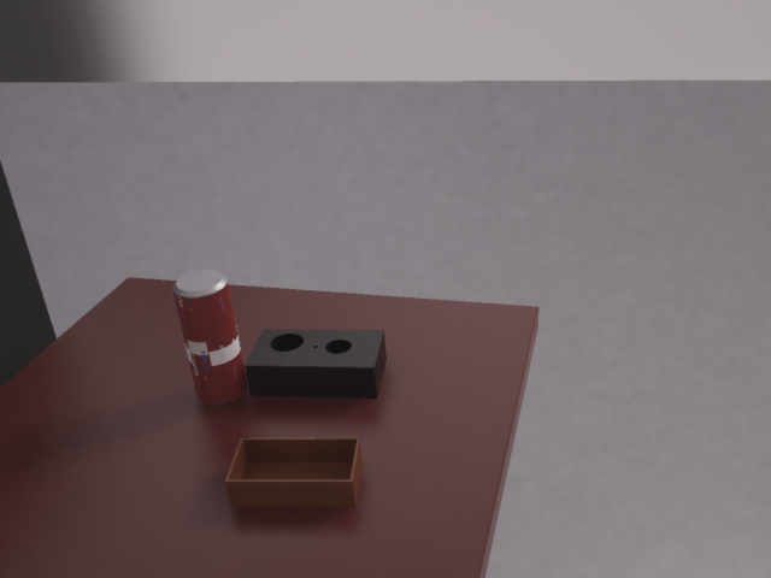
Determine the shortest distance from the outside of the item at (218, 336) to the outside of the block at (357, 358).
~0.5 cm
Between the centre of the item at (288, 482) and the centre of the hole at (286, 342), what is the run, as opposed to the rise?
~17.9 cm
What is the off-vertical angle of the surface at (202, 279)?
~90°
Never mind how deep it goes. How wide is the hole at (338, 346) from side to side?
~2.8 cm
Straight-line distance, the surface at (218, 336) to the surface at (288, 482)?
~18.0 cm
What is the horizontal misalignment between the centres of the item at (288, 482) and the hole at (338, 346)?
~16.5 cm
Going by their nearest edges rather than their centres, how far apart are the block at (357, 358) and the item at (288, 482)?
~9.6 cm
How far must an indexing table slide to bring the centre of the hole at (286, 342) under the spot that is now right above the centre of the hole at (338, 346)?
~5.7 cm
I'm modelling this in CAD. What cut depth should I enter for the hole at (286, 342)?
~1.6 cm
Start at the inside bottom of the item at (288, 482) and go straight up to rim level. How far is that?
~2.6 cm
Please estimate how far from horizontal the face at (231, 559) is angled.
~0°
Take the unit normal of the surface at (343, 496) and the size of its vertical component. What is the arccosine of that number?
~90°
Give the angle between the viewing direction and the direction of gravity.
~62°
